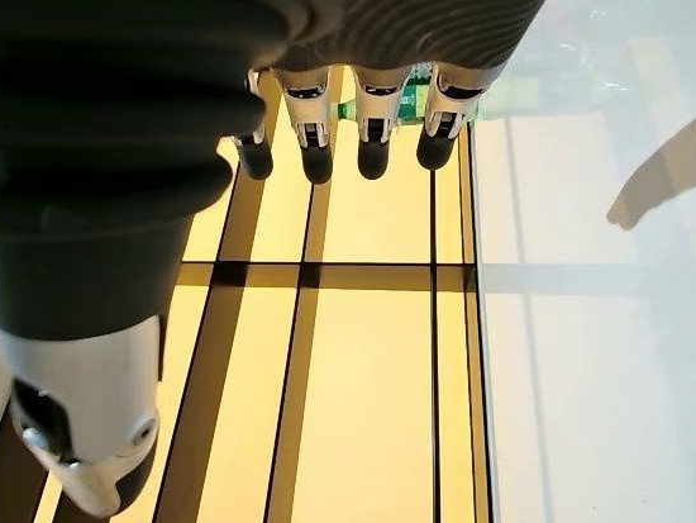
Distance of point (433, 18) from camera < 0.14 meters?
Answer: Yes
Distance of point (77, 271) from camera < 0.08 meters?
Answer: Yes
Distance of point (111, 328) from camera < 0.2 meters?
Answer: Yes
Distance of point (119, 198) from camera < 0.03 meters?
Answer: No
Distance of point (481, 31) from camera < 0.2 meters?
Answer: Yes
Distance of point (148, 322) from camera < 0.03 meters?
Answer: No
